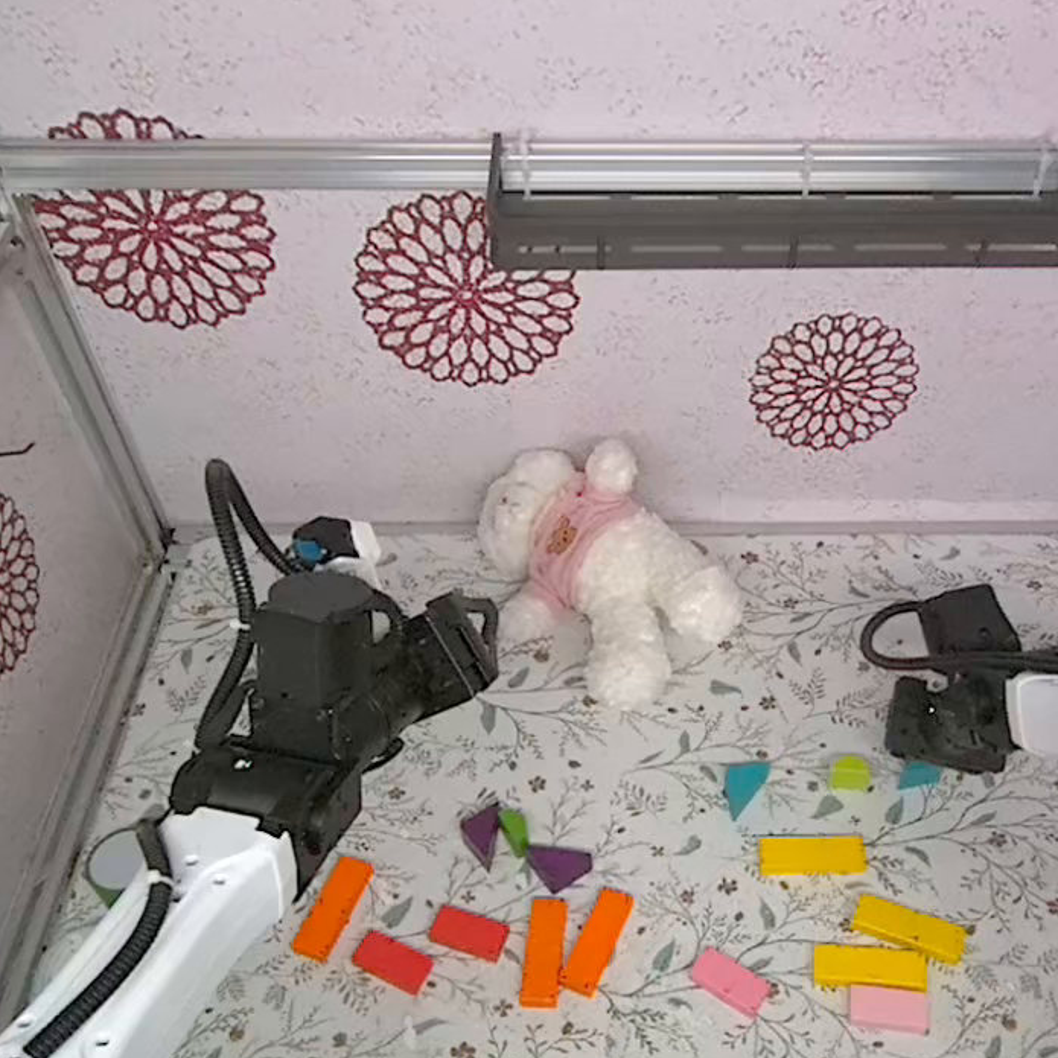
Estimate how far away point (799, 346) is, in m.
1.114
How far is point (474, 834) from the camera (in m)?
0.982
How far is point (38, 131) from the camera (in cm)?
93.2
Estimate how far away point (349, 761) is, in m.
0.630
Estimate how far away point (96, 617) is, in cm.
102.9
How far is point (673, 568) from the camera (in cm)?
106.1
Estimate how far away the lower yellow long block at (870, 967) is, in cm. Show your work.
Real size ≈ 9.3 cm
Endpoints: (812, 962), (927, 972)
Apparent size = sqrt((927 - 812)^2 + (972 - 962)^2) = 115 px
Focal length ≈ 1130 px
Depth = focal length * real size / apparent size = 1130 * 9.3 / 115 = 91.4 cm
